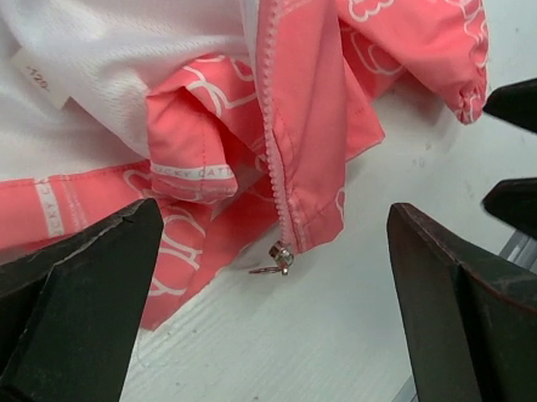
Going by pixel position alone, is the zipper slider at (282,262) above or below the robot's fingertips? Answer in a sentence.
The zipper slider at (282,262) appears below the robot's fingertips in the image.
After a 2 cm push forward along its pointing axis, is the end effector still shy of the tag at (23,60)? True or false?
True
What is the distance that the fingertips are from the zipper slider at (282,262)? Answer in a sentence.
The zipper slider at (282,262) is located 11.8 cm from the end effector's fingertips.
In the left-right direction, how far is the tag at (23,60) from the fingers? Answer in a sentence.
The left/right gap between the gripper fingers and the tag at (23,60) measures 9.1 cm to the left.
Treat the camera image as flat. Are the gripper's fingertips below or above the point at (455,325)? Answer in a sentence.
The gripper's fingertips appear above the point at (455,325) in the camera image.
